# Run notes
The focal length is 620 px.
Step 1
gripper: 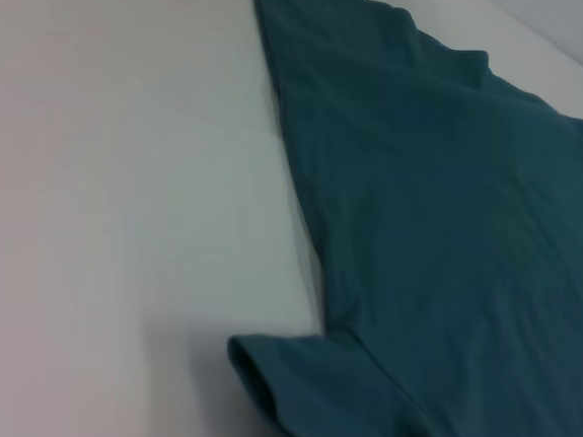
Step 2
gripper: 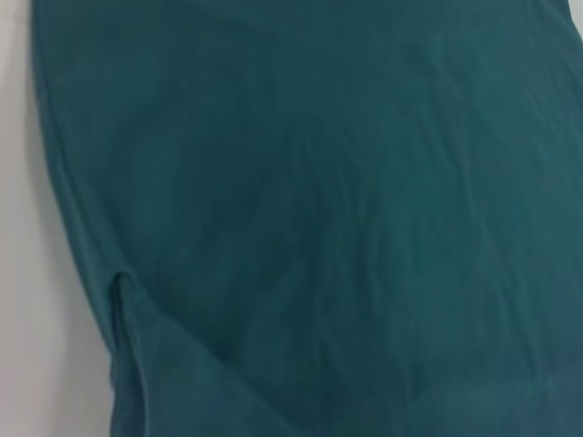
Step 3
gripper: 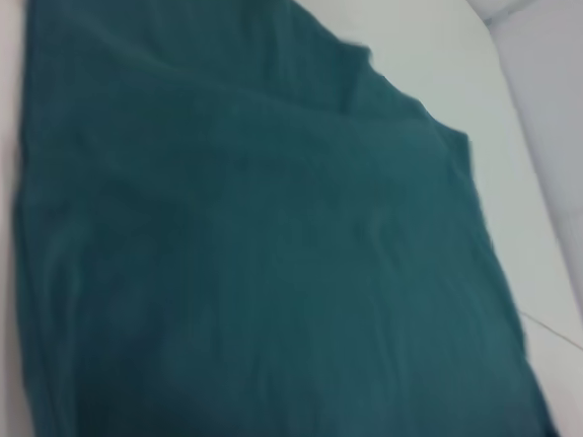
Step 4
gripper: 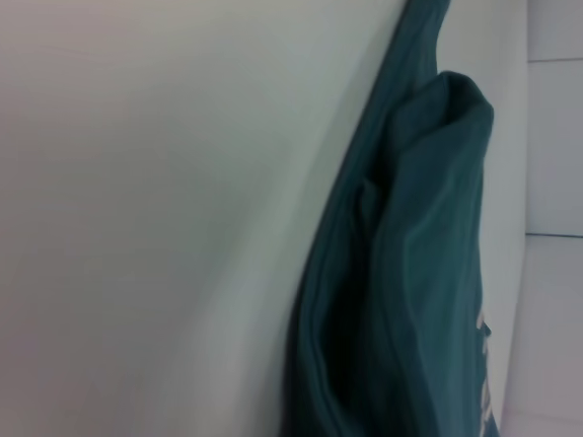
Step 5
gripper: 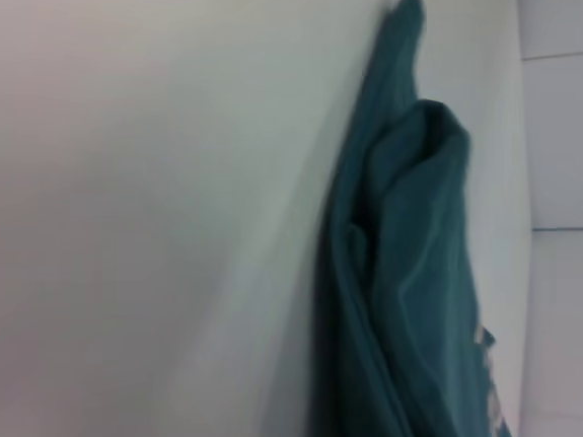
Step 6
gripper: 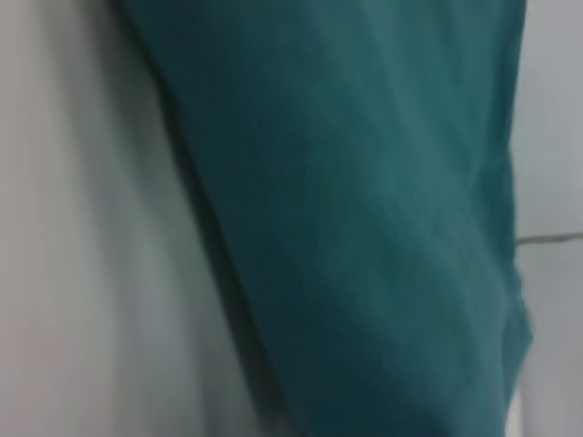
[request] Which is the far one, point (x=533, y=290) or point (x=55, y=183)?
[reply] point (x=533, y=290)
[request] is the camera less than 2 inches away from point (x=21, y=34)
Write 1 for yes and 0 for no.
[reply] 0
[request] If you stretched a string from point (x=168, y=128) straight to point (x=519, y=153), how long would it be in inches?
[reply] 24.3 inches
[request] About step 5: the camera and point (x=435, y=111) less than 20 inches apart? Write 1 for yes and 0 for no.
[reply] 1
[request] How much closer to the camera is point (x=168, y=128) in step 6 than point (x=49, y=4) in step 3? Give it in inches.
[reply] 5.0 inches
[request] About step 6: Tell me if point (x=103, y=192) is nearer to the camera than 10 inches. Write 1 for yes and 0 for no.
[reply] 1
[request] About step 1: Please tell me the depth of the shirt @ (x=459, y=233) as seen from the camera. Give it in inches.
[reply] 16.3 inches
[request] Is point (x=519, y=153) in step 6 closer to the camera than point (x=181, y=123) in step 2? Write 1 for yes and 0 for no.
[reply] 0
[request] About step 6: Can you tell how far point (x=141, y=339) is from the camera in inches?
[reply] 5.9 inches
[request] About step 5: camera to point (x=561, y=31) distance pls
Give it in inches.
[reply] 35.2 inches
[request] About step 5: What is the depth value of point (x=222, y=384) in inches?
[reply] 6.3 inches
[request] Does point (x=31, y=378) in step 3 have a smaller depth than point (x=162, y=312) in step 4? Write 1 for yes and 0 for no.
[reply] 0
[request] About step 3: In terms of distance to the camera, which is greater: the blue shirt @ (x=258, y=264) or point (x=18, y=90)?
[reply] the blue shirt @ (x=258, y=264)
